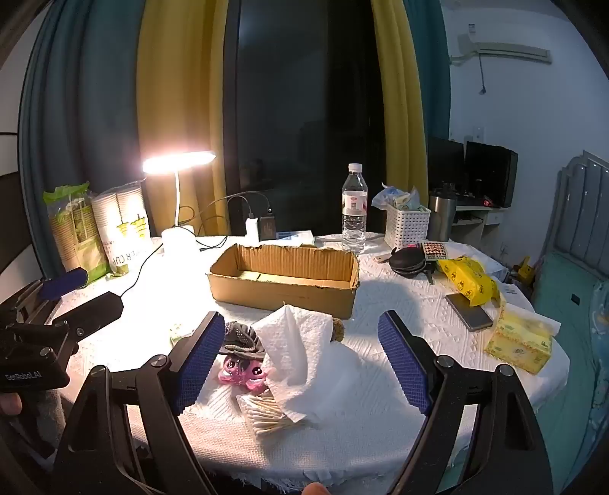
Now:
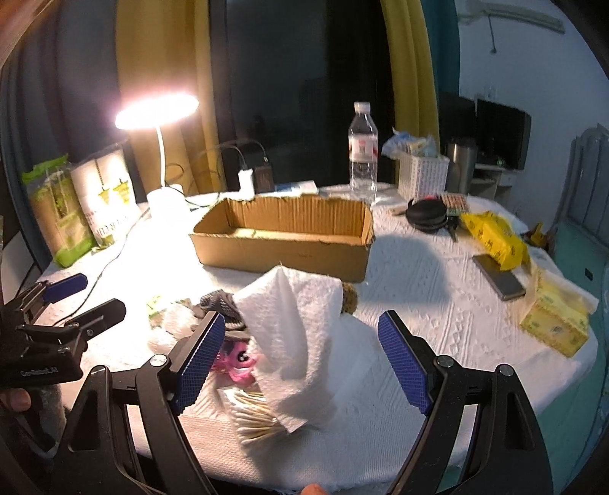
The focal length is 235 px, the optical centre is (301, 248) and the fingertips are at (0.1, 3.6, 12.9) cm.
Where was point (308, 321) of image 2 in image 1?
[307, 344]
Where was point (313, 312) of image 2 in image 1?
[311, 337]
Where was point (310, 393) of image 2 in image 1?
[309, 395]
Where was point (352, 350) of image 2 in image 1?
[339, 367]
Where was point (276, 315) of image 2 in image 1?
[285, 339]
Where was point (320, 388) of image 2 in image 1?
[316, 391]
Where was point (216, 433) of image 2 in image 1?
[232, 431]
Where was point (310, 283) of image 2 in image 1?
[309, 317]
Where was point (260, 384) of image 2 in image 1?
[271, 390]
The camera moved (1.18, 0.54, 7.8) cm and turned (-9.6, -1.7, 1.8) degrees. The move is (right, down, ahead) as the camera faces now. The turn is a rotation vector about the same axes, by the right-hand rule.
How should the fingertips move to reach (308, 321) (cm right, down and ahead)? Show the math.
In image 1: (307, 344)
Lens distortion: too large to triangulate
Estimated depth ≈ 17.8 cm
Right of the camera ≈ 0.5 cm
Down from the camera ≈ 5.7 cm
Offset = (right, down, depth) - fingertips = (0.5, 5.7, 17.8) - (0.1, 3.6, 12.9) = (0.4, 2.1, 4.9) cm
If I closed now, would that point be between the fingertips? no
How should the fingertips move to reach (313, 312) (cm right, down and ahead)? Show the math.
In image 1: (311, 337)
Lens distortion: too large to triangulate
Estimated depth ≈ 18.0 cm
Right of the camera = (x - centre x) × depth / focal length = (313 - 301) × 18.0 / 235 = 0.9 cm
Down from the camera = (y - centre y) × depth / focal length = (312 - 248) × 18.0 / 235 = 4.9 cm
Offset = (right, down, depth) - fingertips = (0.9, 4.9, 18.0) - (0.1, 3.6, 12.9) = (0.8, 1.3, 5.1) cm
If I closed now, would that point be between the fingertips? no
